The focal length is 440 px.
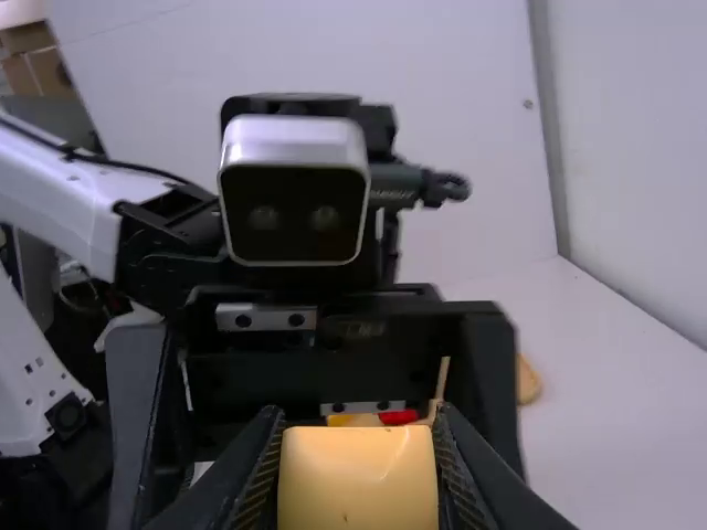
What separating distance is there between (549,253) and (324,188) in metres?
0.879

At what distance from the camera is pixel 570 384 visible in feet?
1.773

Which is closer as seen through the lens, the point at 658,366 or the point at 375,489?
the point at 375,489

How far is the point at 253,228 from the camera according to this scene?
0.123 m

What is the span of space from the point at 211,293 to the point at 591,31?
72.8 cm

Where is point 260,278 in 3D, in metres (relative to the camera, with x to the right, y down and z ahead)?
(-0.036, 0.003, 0.164)

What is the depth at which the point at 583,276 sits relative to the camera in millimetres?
780

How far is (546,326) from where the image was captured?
0.669m

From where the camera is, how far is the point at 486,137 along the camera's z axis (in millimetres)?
804

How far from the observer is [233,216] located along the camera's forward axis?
0.392ft

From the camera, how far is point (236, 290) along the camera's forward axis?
16.4 centimetres

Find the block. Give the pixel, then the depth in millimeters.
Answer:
(356,478), 82 millimeters

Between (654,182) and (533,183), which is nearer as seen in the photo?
(654,182)

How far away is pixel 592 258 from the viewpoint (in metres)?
0.812

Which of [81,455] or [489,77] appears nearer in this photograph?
[81,455]

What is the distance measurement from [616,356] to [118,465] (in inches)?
24.18

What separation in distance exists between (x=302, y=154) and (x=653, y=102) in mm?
623

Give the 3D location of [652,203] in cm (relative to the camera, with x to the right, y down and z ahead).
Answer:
(41.9, -9.4, 60.4)
